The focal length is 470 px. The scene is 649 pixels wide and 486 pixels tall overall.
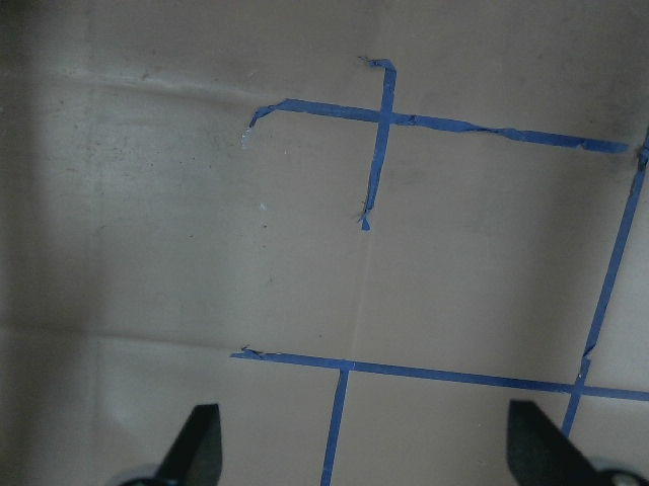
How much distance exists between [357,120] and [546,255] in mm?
218

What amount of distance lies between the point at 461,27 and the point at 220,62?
204 millimetres

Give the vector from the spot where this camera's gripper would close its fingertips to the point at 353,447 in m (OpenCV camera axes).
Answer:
(0.016, 0.156, 0.333)

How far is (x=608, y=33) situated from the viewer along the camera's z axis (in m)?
0.395

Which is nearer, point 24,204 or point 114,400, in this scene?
point 24,204

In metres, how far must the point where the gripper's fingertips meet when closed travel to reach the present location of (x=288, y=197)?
0.289

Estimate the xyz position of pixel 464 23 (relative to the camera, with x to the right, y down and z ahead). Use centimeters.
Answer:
(11.5, -18.3, 39.2)

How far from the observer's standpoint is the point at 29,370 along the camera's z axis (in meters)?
0.467

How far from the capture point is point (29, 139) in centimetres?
41.2

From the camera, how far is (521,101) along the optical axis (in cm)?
40.9

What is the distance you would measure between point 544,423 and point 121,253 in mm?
401

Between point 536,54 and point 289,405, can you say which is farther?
point 289,405

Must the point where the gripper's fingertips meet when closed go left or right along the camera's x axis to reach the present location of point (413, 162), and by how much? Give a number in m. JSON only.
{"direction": "right", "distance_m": 0.065}

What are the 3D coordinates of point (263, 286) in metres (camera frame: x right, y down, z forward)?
(-0.060, 0.041, 0.448)

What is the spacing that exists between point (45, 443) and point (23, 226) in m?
0.233

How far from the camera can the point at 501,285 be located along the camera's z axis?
45.1cm

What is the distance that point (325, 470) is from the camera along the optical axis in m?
0.501

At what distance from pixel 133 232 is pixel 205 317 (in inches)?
4.10

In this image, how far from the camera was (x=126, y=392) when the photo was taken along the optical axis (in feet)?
1.557

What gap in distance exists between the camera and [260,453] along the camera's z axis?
0.494 meters

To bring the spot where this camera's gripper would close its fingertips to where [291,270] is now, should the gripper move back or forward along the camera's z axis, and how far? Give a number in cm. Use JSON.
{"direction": "forward", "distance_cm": 28.4}

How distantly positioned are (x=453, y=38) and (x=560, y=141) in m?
0.131

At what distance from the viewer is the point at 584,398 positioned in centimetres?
48.3

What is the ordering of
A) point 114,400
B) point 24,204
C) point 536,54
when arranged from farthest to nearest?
1. point 114,400
2. point 24,204
3. point 536,54

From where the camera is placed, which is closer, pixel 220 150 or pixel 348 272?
pixel 220 150

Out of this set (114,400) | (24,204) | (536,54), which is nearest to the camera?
(536,54)

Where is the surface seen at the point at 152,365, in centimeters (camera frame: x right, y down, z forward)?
(-17.2, 12.1, 46.7)
